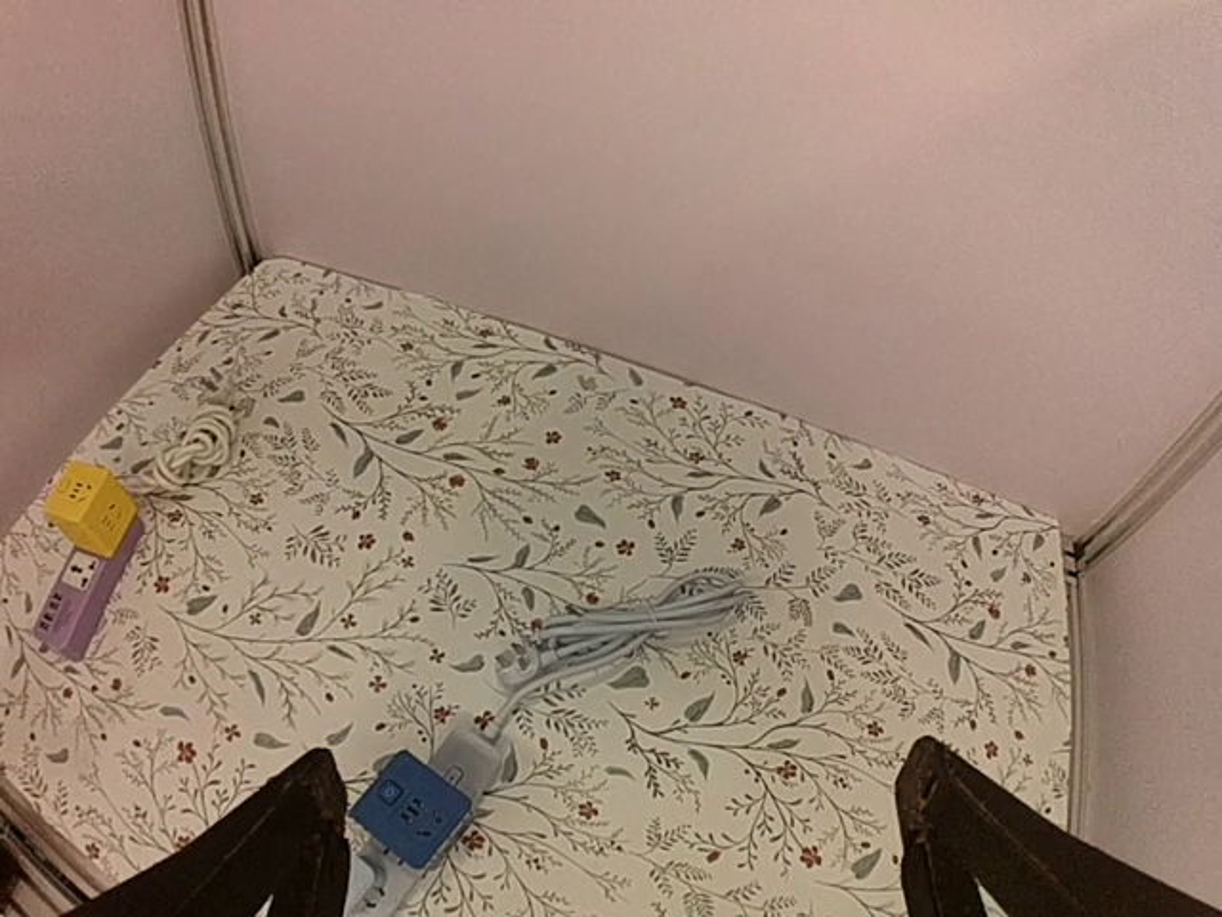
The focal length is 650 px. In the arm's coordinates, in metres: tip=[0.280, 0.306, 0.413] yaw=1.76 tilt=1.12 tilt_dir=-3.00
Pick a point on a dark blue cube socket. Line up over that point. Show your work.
Dark blue cube socket: pixel (413, 812)
Where the gripper would land: (561, 879)
Offset right in the image ≈ -0.094 m
Offset up in the image ≈ 0.033 m
Image right, in the arm's axes = (cos(yaw), sin(yaw)) = (cos(1.76), sin(1.76)) = (-0.188, 0.982)
Image up, in the arm's axes = (-sin(yaw), cos(yaw)) = (-0.982, -0.188)
Move = offset right × image right + offset up × image up = -0.094 × (-0.188, 0.982) + 0.033 × (-0.982, -0.188) = (-0.015, -0.099) m
New position = tip + move = (0.280, 0.306) + (-0.015, -0.099) = (0.265, 0.207) m
Length of the move = √((-0.015)² + (-0.099)²) = 0.100 m
Already lined up (within 0.02 m)? 0.100 ≥ 0.02, so no
